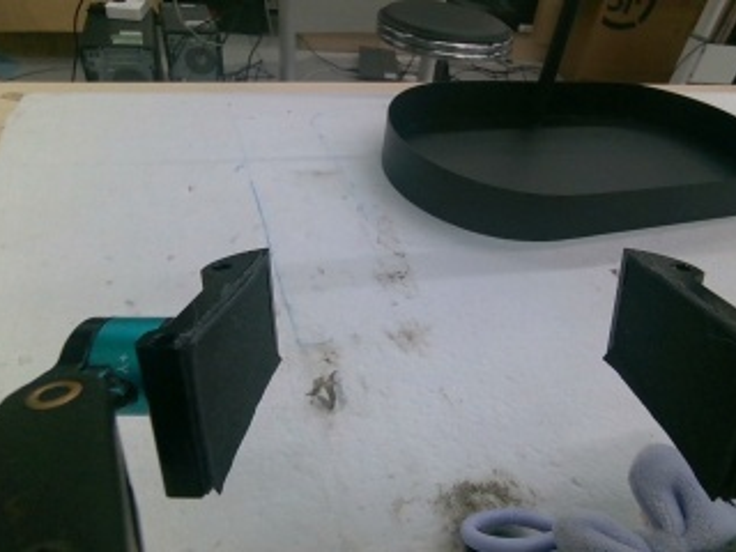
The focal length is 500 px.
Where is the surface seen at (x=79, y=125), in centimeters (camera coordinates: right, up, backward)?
(-18.1, 9.5, -32.5)

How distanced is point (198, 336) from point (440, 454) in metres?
0.120

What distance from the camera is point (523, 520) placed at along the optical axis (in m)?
0.148

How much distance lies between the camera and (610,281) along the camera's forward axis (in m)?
0.250

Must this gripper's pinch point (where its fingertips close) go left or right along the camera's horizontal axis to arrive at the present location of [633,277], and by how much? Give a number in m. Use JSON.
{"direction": "right", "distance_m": 0.037}

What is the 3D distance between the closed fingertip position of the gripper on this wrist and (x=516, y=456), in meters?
0.088

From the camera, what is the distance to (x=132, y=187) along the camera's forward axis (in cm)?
27.8

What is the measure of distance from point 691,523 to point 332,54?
2271 millimetres

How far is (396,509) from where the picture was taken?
0.155 meters

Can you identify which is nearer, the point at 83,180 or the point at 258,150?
the point at 83,180

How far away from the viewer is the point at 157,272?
0.748 ft

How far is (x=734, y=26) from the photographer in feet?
6.293

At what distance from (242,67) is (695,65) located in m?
1.849

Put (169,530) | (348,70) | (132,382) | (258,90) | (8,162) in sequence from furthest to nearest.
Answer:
(348,70), (258,90), (8,162), (169,530), (132,382)

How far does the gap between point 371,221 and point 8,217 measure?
175 millimetres

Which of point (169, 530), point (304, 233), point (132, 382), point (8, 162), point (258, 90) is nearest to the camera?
point (132, 382)

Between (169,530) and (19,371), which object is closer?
(169,530)

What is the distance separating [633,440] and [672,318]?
11.7 cm

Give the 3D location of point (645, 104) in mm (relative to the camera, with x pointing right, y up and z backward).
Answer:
(238, 147, -411)

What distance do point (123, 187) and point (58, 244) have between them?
53 millimetres

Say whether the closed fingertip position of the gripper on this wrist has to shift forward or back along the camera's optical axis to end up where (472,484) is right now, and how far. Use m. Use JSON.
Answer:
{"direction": "forward", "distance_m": 0.050}

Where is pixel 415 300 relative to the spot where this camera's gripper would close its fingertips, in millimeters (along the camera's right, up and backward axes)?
(5, -4, -115)

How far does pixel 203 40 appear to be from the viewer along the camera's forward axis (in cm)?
147.6

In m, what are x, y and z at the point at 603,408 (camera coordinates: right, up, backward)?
(0.092, -0.052, -0.189)

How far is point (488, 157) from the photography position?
1.122 ft

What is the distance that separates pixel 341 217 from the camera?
273 millimetres

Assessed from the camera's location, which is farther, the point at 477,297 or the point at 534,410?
the point at 477,297
